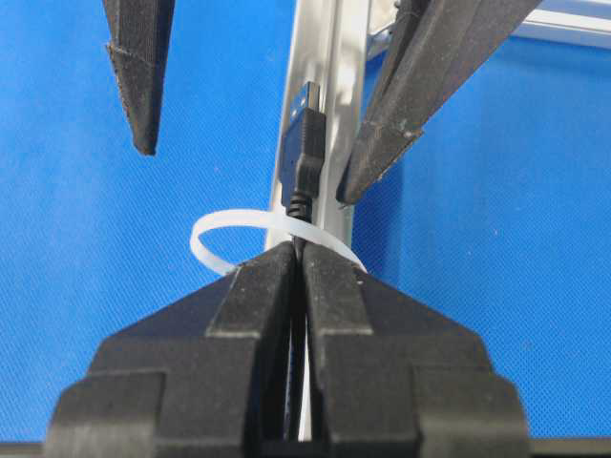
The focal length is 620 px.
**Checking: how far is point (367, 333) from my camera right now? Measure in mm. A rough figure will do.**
92 mm.

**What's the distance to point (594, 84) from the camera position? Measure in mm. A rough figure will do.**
281 mm.

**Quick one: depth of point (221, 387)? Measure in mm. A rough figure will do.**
74 mm.

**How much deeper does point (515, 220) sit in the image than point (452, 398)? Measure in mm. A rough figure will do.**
180 mm.

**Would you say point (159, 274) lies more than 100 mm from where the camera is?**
Yep.

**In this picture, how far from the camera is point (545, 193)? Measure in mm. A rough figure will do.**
258 mm.

